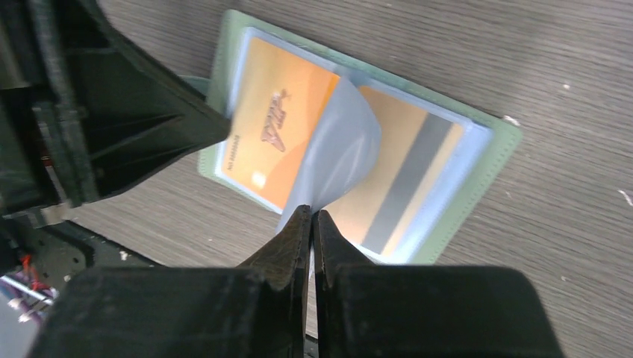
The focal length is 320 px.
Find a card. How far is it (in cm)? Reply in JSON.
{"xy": [287, 86], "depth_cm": 17.0}
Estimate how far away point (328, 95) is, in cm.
16.5
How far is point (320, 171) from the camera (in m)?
0.155
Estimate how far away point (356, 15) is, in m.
0.157
